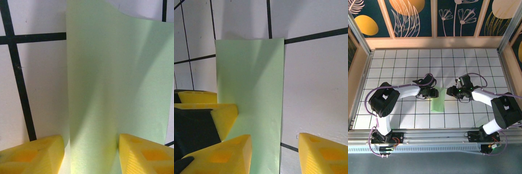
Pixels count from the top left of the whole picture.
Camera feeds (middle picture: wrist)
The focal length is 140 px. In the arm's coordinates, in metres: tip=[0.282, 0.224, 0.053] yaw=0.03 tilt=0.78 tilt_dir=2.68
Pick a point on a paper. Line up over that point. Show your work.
Paper: at (253, 83)
Going straight down, the gripper lands at: (305, 122)
Error right in the picture ~ -0.063 m
Error up in the picture ~ 0.032 m
Picture right, in the arm's axes = (cos(yaw), sin(yaw)) = (cos(0.03), sin(0.03)) = (1.000, 0.030)
Picture up, in the arm's axes = (-sin(yaw), cos(yaw)) = (-0.030, 1.000)
Move = error right * picture right + error up * picture up = -0.063 * (1.000, 0.030) + 0.032 * (-0.030, 1.000) = (-0.064, 0.030) m
New position = tip + move = (0.282, 0.224) + (-0.064, 0.030) = (0.218, 0.254) m
Length of the move = sqrt((-0.064)**2 + 0.030**2) = 0.071 m
Already lined up (within 0.02 m)? 0.071 >= 0.02, so no
